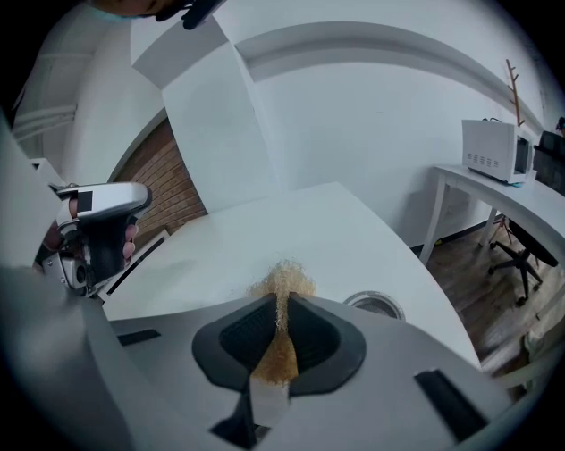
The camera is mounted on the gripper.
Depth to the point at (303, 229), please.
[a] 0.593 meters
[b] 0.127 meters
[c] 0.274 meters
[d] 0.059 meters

[c]

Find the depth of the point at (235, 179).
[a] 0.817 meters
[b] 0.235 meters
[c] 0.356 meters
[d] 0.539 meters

[d]

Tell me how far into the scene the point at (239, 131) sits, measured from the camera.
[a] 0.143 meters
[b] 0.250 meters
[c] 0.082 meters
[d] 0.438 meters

[d]

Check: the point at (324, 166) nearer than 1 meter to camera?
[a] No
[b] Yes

[b]

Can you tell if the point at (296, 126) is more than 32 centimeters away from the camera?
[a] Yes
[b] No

[a]

